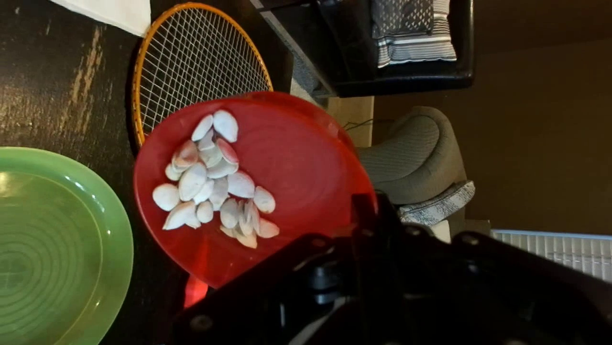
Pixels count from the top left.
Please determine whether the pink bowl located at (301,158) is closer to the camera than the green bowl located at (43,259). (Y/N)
Y.
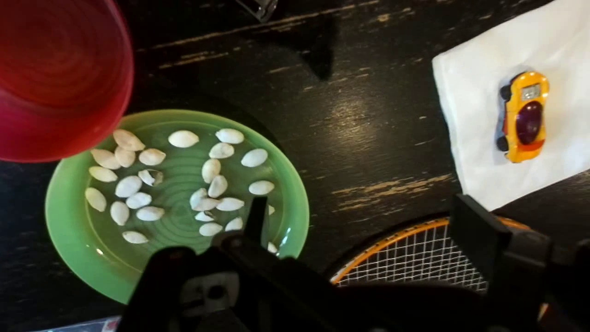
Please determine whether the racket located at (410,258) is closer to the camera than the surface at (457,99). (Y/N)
N.
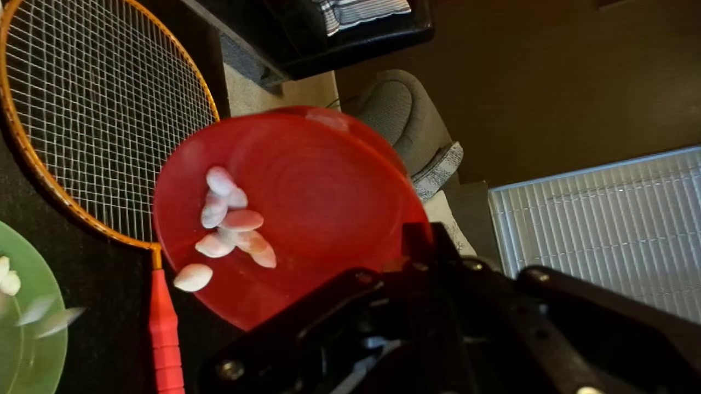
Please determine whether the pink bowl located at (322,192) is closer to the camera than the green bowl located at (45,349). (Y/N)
Y.
